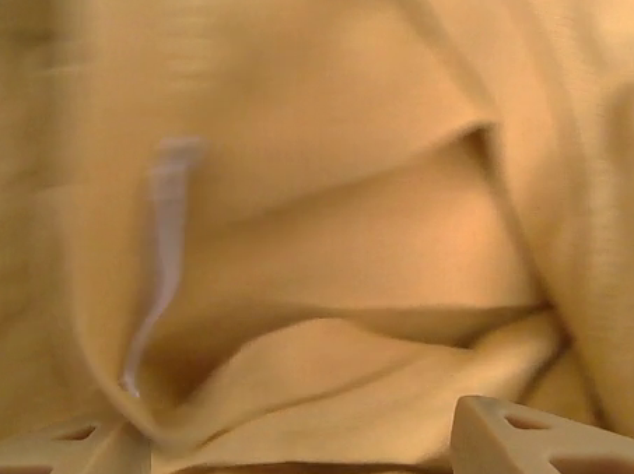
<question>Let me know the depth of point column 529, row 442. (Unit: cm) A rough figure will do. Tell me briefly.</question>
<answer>It's roughly 8 cm from the lens.</answer>
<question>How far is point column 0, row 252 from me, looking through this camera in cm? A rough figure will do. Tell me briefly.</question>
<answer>It's 11 cm away.</answer>
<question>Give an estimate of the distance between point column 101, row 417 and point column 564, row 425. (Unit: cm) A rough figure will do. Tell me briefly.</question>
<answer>Straight line: 7 cm.</answer>
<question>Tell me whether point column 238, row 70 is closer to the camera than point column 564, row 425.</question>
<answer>Nope</answer>
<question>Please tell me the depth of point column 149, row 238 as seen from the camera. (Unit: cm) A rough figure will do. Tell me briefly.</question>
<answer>I'd say 11 cm.</answer>
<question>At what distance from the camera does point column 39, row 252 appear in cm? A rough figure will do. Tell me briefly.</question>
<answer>I'd say 11 cm.</answer>
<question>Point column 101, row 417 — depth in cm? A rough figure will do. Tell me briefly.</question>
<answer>8 cm.</answer>
